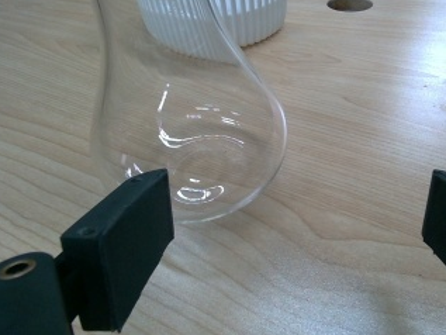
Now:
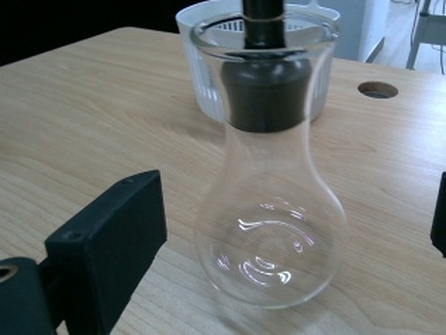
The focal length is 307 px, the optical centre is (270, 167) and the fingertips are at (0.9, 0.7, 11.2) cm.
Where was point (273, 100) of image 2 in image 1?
out of view
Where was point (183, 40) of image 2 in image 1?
out of view
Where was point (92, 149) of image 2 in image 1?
[11, 80]
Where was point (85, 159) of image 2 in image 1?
[0, 90]
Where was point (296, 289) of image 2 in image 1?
[226, 202]
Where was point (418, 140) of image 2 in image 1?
[393, 48]
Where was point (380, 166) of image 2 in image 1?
[345, 76]
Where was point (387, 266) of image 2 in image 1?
[342, 175]
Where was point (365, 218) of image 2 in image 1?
[321, 128]
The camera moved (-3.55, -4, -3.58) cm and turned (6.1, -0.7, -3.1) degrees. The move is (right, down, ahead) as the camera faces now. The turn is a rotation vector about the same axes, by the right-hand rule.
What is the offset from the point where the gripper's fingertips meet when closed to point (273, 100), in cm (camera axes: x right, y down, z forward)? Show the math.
In image 1: out of view, so can't triangulate
Depth ≈ 11.2 cm
Right of the camera = (x - centre x) * depth / focal length = (273 - 270) * 11.2 / 307 = 0.1 cm
Down from the camera = (y - centre y) * depth / focal length = (100 - 167) * 11.2 / 307 = -2.4 cm
From the fingertips = (right, down, depth) - fingertips = (0.1, -2.4, 11.2) - (0.9, 0.7, 11.2) = (-0.8, -3.1, 0.0) cm
Between the fingers? no
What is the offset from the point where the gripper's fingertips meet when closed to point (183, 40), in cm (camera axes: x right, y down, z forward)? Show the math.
In image 1: out of view, so can't triangulate
Depth ≈ 28.7 cm
Right of the camera = (x - centre x) * depth / focal length = (183 - 270) * 28.7 / 307 = -8.1 cm
Down from the camera = (y - centre y) * depth / focal length = (40 - 167) * 28.7 / 307 = -11.9 cm
From the fingertips = (right, down, depth) - fingertips = (-8.1, -11.9, 28.7) - (0.9, 0.7, 11.2) = (-9.0, -12.6, 17.5) cm
Between the fingers? no
